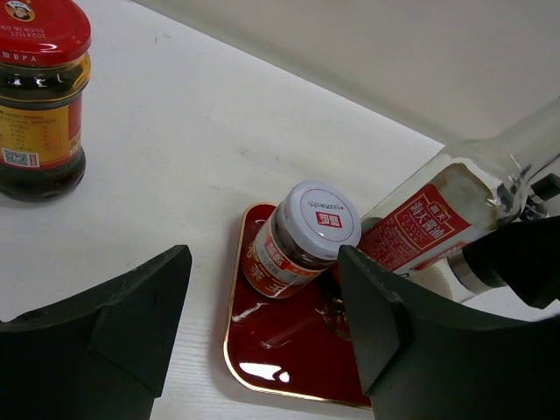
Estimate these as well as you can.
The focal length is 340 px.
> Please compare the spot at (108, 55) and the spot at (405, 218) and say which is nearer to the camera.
the spot at (405, 218)
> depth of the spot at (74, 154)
~24 cm
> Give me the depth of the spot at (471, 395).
~5 cm
